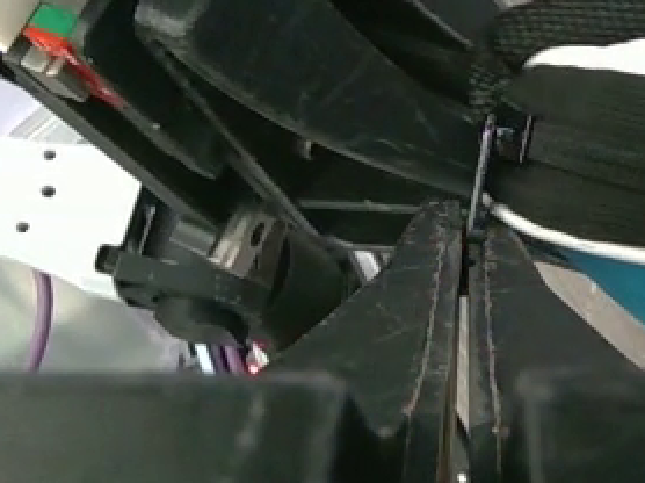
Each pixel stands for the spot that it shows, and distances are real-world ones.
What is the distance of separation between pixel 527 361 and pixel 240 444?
4.9 cm

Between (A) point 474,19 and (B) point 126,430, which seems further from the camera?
(A) point 474,19

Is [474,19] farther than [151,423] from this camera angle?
Yes

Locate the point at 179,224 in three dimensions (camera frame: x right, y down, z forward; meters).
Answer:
(-0.061, -0.009, 0.421)

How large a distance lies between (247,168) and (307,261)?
0.31 meters

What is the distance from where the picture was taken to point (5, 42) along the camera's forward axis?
0.13 m

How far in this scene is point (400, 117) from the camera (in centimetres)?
15.4

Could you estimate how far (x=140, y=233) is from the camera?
424 mm

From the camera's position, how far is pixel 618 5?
0.14 m

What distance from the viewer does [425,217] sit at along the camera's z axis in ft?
0.46

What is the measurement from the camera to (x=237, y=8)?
0.421 ft

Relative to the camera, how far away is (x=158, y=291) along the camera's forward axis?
42.2 centimetres

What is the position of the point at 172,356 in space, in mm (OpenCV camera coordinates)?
(-88, 68, 590)

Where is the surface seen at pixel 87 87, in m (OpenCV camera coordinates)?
(-0.034, -0.023, 0.139)

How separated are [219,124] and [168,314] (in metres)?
0.29

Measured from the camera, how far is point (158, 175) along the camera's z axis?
0.17 m

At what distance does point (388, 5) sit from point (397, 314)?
73mm

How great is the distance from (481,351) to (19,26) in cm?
8.1

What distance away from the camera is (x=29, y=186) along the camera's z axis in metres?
0.42

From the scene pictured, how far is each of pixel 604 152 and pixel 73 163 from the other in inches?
12.93
